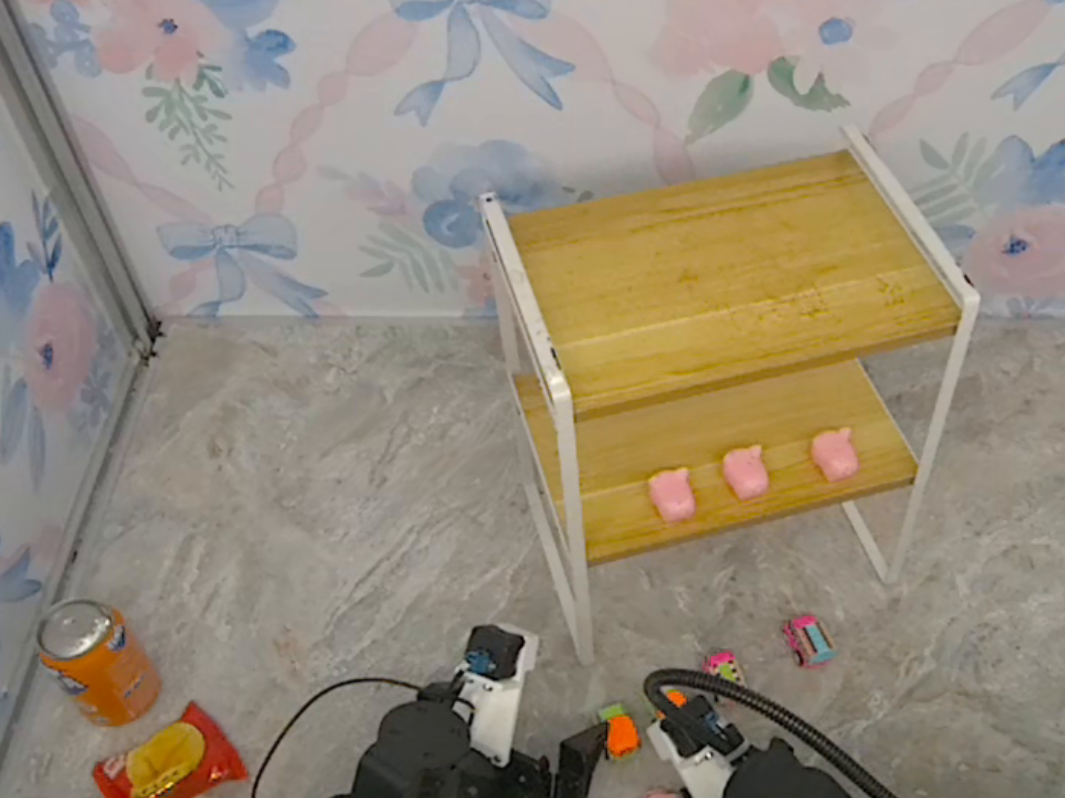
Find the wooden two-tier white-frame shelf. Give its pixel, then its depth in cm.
(693, 357), 74.9 cm
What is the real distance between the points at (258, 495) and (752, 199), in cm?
55.7
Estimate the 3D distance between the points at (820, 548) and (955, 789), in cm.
24.2
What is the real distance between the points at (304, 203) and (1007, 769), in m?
0.834
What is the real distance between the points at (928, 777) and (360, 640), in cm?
49.0
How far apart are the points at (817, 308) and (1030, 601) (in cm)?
40.7
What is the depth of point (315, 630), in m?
0.999
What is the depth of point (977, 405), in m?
1.161
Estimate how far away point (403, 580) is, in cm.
103.3
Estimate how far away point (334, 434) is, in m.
1.136
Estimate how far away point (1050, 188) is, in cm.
112.5
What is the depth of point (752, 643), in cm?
99.2
